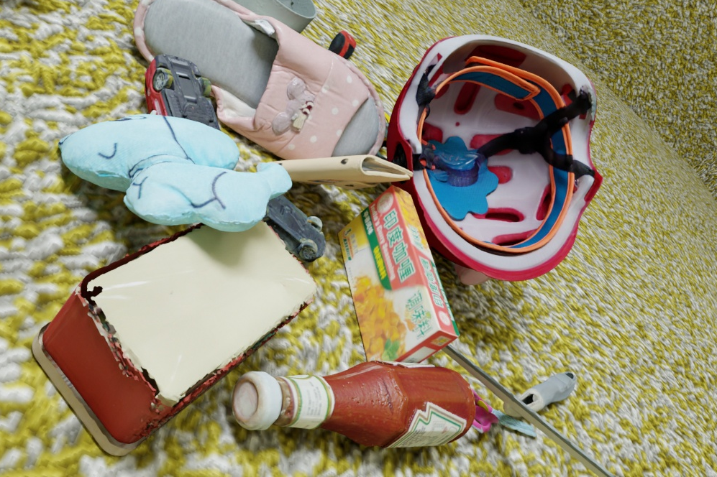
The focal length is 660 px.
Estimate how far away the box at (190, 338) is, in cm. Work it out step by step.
Edges: (65, 399), (274, 231)
Physical size ≈ 16.3 cm
Size in the image = √((274 − 65)² + (399 − 231)²) = 268 px
Depth = focal length × physical size ÷ size in the image = 660 × 16.3 ÷ 268 = 40.1 cm
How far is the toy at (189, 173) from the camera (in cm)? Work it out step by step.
Edges: (82, 129), (263, 218)
Physical size ≈ 13.5 cm
Size in the image = √((263 − 82)² + (218 − 129)²) = 202 px
Depth = focal length × physical size ÷ size in the image = 660 × 13.5 ÷ 202 = 44.1 cm
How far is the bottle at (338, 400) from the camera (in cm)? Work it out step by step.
Edges: (233, 393), (475, 410)
Physical size ≈ 16.9 cm
Size in the image = √((475 − 233)² + (410 − 393)²) = 243 px
Depth = focal length × physical size ÷ size in the image = 660 × 16.9 ÷ 243 = 45.9 cm
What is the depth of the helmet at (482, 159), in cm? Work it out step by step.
Edges: (476, 34), (476, 283)
Physical size ≈ 25.6 cm
Size in the image = 283 − 34 = 249 px
Depth = focal length × physical size ÷ size in the image = 660 × 25.6 ÷ 249 = 67.9 cm
